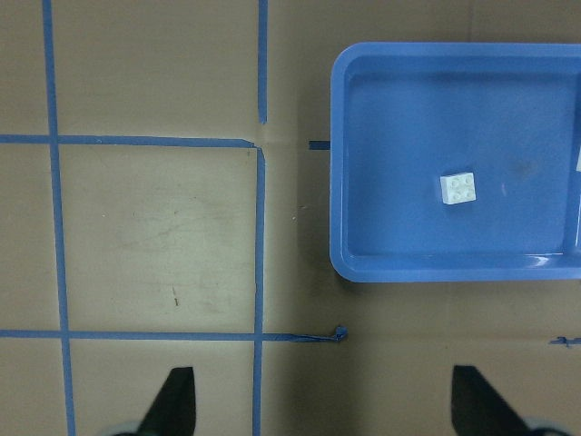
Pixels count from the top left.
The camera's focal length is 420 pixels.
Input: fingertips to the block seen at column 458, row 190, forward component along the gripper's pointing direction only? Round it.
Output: Roughly 0.34 metres.
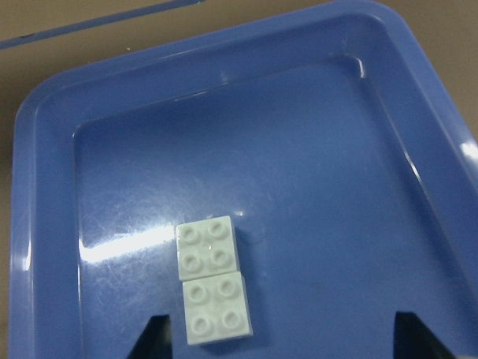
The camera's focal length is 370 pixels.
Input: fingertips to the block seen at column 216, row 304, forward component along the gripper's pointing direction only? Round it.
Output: Roughly 0.03 metres.
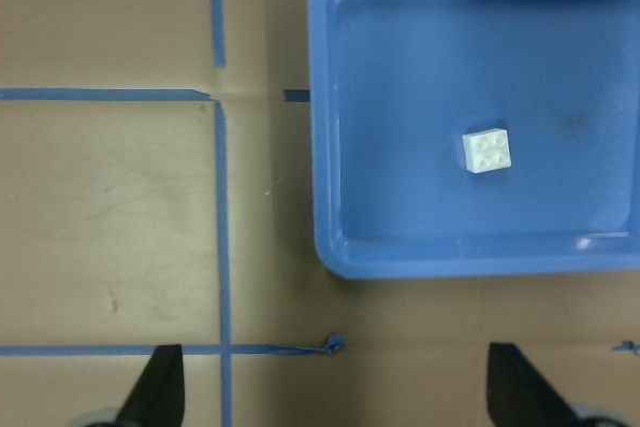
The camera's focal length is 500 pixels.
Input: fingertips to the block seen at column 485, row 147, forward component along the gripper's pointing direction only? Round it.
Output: Roughly 0.27 metres.
